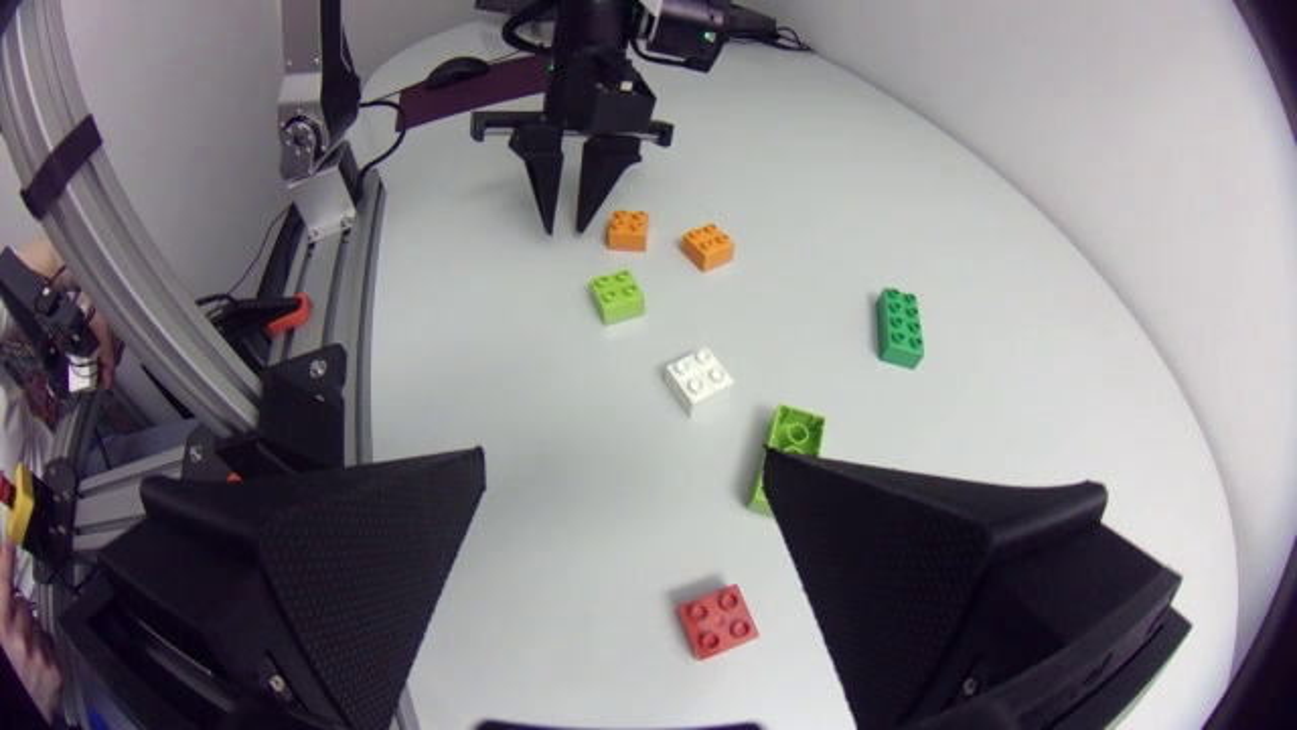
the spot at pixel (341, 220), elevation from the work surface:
4.5 cm
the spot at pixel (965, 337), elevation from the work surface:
0.0 cm
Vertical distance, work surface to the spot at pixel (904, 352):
1.5 cm
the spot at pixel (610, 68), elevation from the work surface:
16.2 cm
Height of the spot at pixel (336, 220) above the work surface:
4.2 cm
